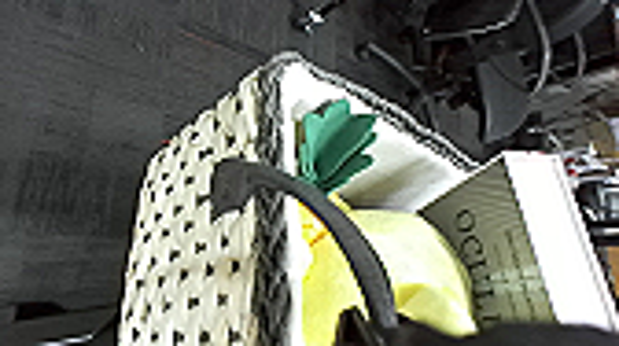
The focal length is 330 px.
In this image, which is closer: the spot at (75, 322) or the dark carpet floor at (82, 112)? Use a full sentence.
Between the dark carpet floor at (82, 112) and the spot at (75, 322), the nearer to the camera turns out to be the spot at (75, 322).

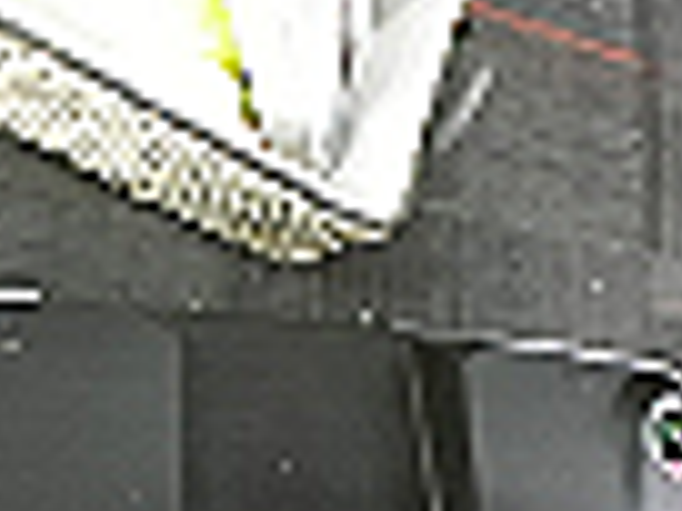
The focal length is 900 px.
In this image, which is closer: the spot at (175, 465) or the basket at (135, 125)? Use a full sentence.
Between the basket at (135, 125) and the spot at (175, 465), the nearer to the camera turns out to be the spot at (175, 465).

